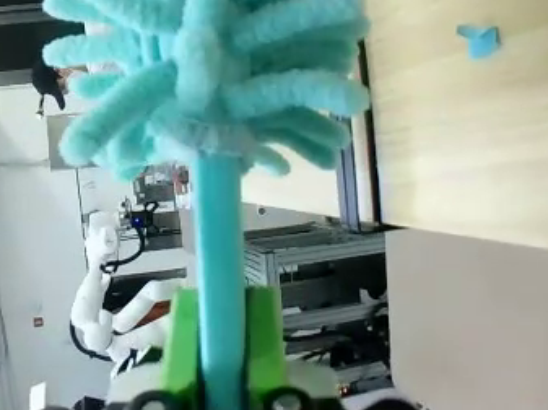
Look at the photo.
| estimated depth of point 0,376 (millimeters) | 5245 |
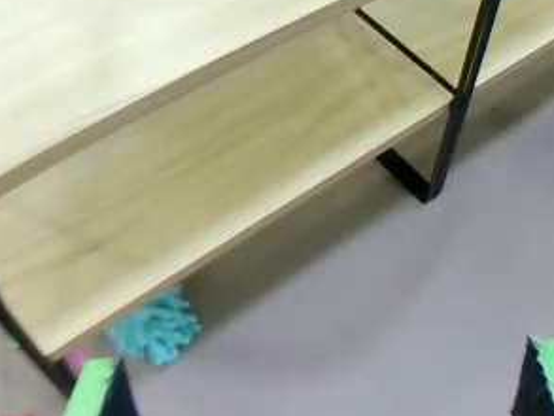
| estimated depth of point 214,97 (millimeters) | 577 |
